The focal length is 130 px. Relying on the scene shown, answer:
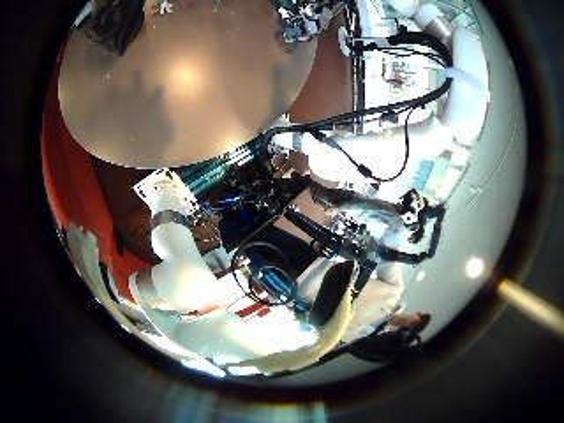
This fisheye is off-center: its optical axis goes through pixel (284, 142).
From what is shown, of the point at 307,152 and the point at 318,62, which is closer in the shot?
the point at 307,152

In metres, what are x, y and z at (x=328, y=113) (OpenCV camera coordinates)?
(0.741, -0.491, 2.129)

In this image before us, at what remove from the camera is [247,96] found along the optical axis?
33.7cm

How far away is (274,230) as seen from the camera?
0.754m

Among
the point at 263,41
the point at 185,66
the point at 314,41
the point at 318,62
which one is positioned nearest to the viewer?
the point at 185,66

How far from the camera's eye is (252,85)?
33.8 centimetres

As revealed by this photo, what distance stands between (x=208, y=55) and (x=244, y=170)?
37.8cm

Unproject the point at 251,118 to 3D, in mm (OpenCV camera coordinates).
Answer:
(-92, -68, 364)

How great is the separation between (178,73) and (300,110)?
1.506 metres

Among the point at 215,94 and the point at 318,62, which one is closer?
the point at 215,94

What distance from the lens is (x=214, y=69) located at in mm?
258

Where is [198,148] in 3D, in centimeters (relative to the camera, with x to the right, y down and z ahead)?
(-20.4, 1.4, 28.4)

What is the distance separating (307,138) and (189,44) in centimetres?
38.4

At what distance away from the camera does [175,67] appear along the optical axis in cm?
20.0

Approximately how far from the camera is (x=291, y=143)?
17.21 inches

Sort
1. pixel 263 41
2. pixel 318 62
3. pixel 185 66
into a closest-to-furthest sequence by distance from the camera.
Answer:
pixel 185 66 → pixel 263 41 → pixel 318 62

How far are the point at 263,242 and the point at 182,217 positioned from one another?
0.483 m

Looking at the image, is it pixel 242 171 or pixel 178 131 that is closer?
pixel 178 131

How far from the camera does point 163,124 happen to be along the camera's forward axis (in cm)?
21.5

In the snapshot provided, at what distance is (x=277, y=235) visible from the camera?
2.300ft

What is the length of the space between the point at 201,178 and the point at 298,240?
2.168ft

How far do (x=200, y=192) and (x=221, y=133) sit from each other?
228 mm

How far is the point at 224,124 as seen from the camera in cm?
31.6
